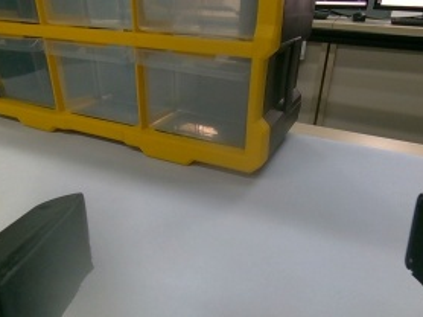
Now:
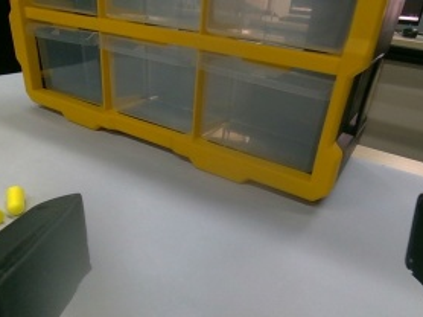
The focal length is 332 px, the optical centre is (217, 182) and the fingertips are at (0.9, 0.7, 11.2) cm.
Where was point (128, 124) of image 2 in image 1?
[81, 122]
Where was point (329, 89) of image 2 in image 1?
[248, 71]
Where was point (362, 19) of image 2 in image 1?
[265, 6]
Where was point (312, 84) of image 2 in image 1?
[234, 68]
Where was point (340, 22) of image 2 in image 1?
[250, 10]
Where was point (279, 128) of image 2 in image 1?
[217, 112]
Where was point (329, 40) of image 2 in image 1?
[245, 28]
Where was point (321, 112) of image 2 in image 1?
[245, 92]
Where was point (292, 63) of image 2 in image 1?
[214, 51]
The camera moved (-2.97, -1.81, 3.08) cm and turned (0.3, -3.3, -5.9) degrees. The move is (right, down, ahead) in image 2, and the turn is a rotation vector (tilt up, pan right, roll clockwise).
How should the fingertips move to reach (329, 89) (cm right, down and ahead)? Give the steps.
Same point in image 1: (248, 71)
Lens distortion: small
With the camera's turn undone = (248, 71) rotated by (-0.3, 3.3, 5.9) degrees = (279, 77)
Parallax in x = 279 − 329 = -50 px
Pixels from centre = 279 − 217 = 62 px
Depth = (focal length × move right − pixels from centre × move ahead) ÷ parallax = (332 × (-2.97) − 62 × 3.08) ÷ (-50) = (-986.04 − 190.96) ÷ (-50) = -1177 ÷ (-50) = 23.5 cm
Right of the camera = (x − centre x) × depth ÷ focal length = (329 − 217) × 23.5 ÷ 332 = 7.9 cm
Down from the camera = (y − centre y) × depth ÷ focal length = (89 − 182) × 23.5 ÷ 332 = -6.6 cm
From the fingertips = (right, down, depth) − fingertips = (7.9, -6.6, 23.5) − (0.9, 0.7, 11.2) = (7.0, -7.3, 12.3) cm
Between the fingers? no
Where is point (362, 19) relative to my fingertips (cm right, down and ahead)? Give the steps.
Same point in image 1: (265, 6)
Lens distortion: small
With the camera's turn undone = (265, 6) rotated by (-0.3, 3.3, 5.9) degrees = (303, 13)
Parallax in x = 303 − 362 = -59 px
Pixels from centre = 303 − 217 = 86 px
Depth = (focal length × move right − pixels from centre × move ahead) ÷ parallax = (332 × (-2.97) − 86 × 3.08) ÷ (-59) = (-986.04 − 264.88) ÷ (-59) = -1250.92 ÷ (-59) = 21.2 cm
Right of the camera ≈ 9.4 cm
Down from the camera ≈ -10.5 cm
From the fingertips = (right, down, depth) − fingertips = (9.4, -10.5, 21.2) − (0.9, 0.7, 11.2) = (8.5, -11.2, 10.0) cm
Between the fingers? no
